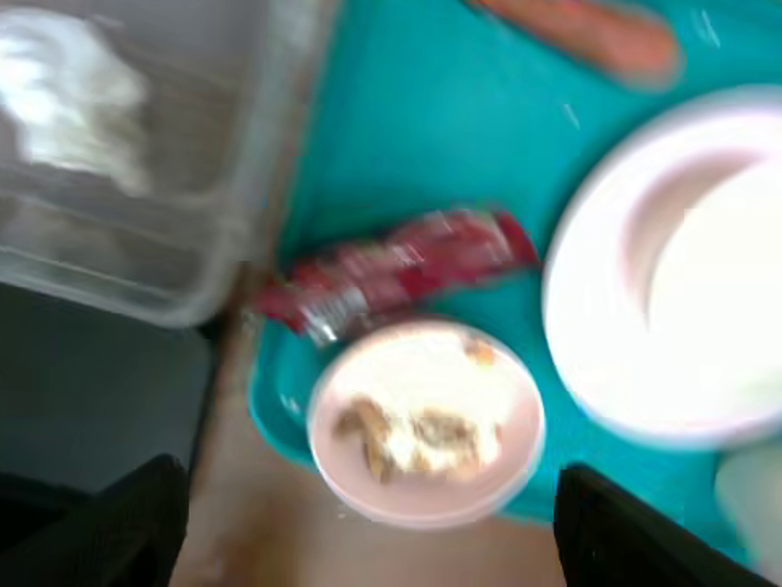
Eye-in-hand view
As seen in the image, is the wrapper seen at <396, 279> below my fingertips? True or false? False.
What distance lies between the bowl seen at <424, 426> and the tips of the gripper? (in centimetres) 20.6 centimetres.
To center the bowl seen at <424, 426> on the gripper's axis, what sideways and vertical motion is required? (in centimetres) 2.9 centimetres right, 12.3 centimetres down.
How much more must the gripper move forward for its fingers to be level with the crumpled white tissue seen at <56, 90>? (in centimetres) 16.3 centimetres.
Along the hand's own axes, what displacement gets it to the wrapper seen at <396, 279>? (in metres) 0.012 metres right, 0.036 metres down, 0.169 metres forward.
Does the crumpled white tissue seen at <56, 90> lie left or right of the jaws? Left.
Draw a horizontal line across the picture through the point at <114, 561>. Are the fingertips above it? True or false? True.
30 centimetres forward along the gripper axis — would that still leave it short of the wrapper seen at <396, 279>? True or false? False.
